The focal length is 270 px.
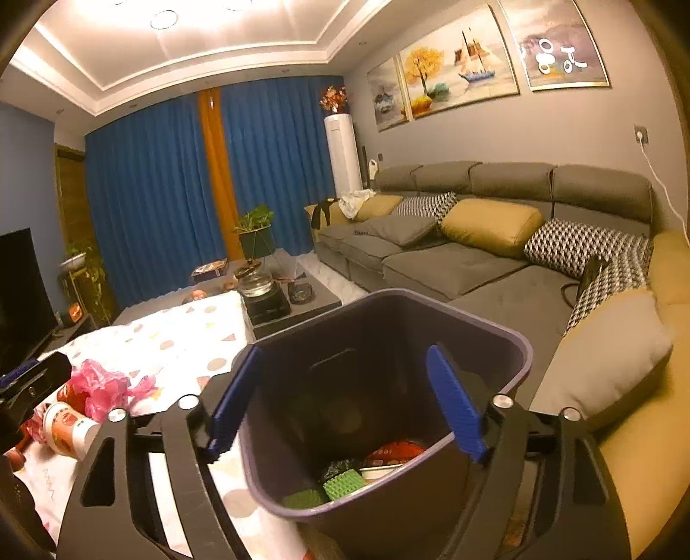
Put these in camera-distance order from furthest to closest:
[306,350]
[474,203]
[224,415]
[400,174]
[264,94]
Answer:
[264,94], [400,174], [474,203], [306,350], [224,415]

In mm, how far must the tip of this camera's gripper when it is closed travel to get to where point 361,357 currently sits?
227

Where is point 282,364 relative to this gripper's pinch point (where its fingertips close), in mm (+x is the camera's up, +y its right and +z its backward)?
(-65, -75, -177)

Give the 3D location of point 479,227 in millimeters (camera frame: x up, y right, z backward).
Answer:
(304, 767, -1340)

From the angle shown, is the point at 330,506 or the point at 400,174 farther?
the point at 400,174

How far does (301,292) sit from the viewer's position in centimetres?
108.0

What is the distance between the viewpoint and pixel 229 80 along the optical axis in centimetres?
233.0

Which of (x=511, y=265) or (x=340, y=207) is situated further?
(x=340, y=207)

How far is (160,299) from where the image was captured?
2.647 metres

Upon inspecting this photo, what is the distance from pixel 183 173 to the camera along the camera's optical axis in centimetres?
254.6

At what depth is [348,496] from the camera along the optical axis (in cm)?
10.3

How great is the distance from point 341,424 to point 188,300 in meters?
1.104

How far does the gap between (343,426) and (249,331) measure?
0.230 metres

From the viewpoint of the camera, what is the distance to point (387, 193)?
8.740 ft

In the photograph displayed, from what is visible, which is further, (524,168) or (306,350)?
(524,168)

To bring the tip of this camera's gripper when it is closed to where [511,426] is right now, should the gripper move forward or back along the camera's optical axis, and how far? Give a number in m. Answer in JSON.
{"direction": "back", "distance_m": 0.074}

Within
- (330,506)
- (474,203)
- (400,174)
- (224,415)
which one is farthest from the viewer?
(400,174)

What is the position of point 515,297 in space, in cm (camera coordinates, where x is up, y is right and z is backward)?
(-6.1, 62.4, -81.8)

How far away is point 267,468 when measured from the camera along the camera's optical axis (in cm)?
15.3

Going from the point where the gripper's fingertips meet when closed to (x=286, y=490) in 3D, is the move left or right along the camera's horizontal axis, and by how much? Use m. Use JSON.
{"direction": "left", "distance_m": 0.044}

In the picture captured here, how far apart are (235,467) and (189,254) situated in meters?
3.192

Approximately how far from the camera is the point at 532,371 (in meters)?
0.484

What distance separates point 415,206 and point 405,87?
4.373ft

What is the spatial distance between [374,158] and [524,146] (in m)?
2.008

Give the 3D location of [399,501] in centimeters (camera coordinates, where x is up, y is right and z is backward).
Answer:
(-13.9, 3.5, -12.2)

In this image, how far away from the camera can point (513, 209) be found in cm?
120.7

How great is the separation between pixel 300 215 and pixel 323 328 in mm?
3114
